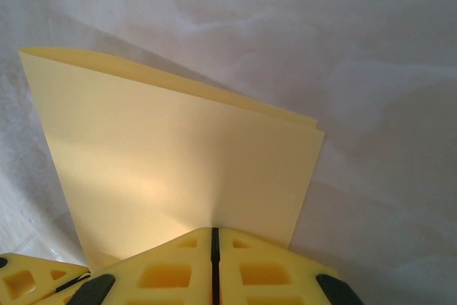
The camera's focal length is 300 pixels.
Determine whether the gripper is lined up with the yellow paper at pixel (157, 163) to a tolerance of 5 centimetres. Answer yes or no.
yes
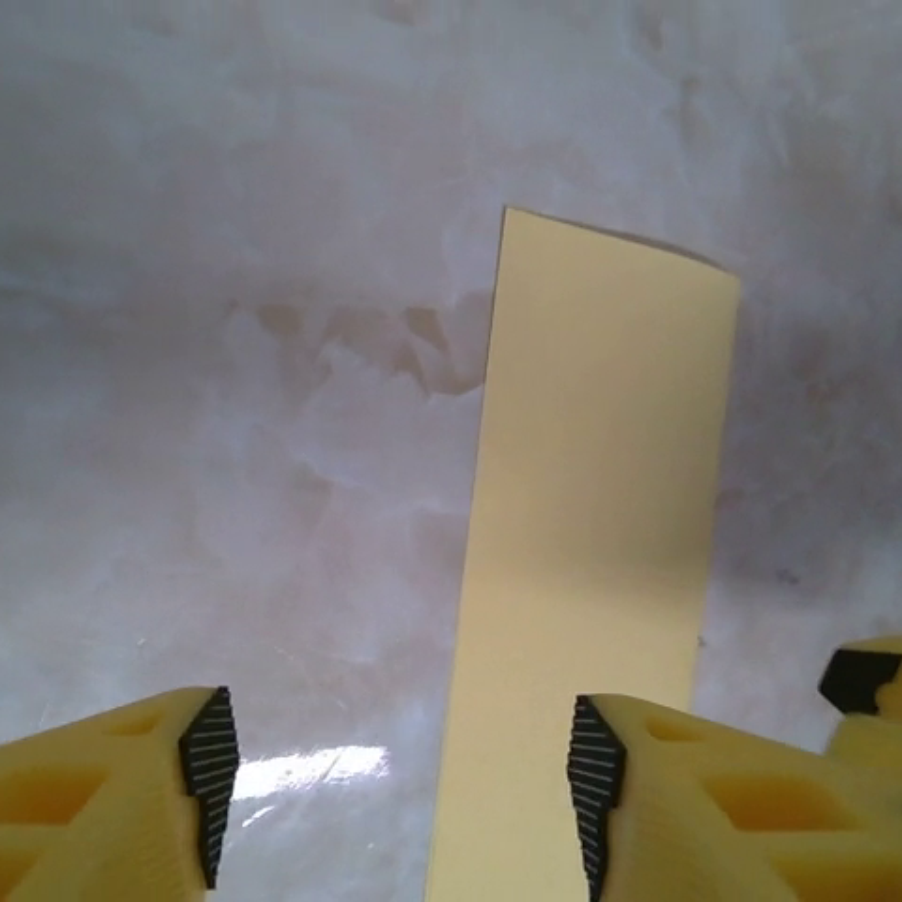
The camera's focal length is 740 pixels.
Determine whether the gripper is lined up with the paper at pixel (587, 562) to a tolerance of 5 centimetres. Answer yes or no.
no
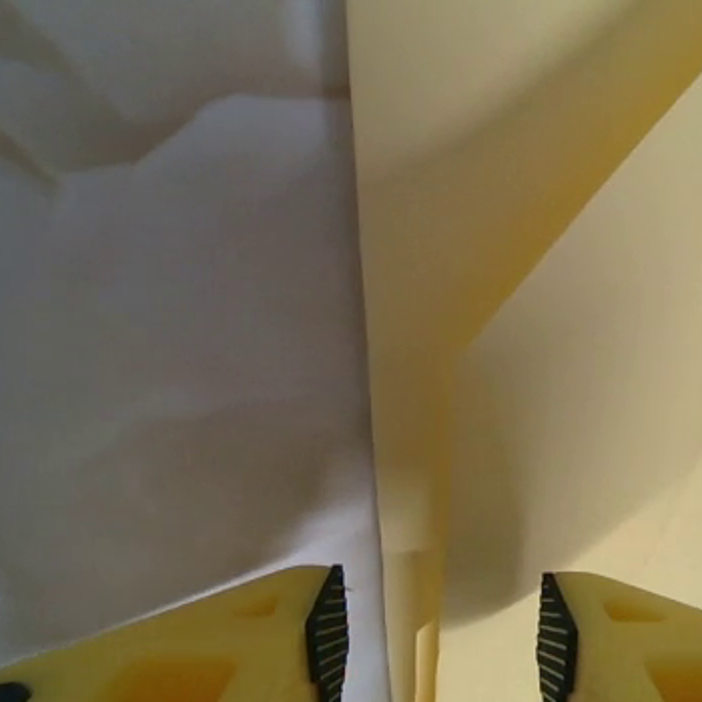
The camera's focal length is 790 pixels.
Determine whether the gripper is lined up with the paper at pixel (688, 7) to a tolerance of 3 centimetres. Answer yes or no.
no
